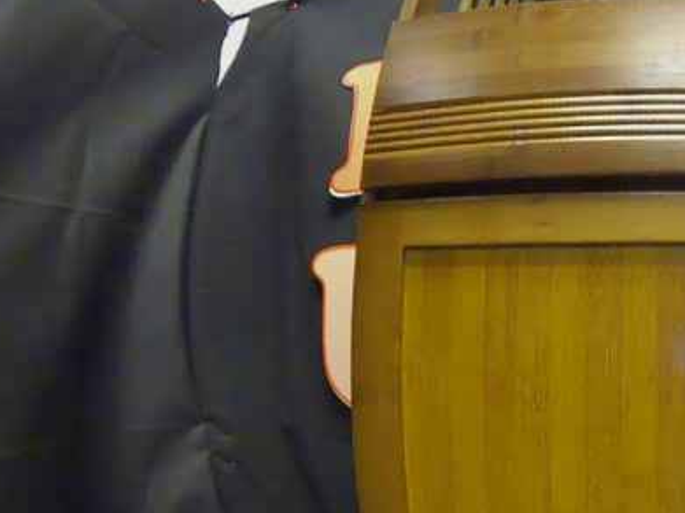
farther item, the surface at 423,370 vs the surface at 659,382	the surface at 423,370
farther item, the surface at 214,300 vs the surface at 517,372	the surface at 214,300
farther item, the surface at 671,214 vs the surface at 176,328	the surface at 176,328
the surface at 251,100 depth from viewpoint	1.160 metres
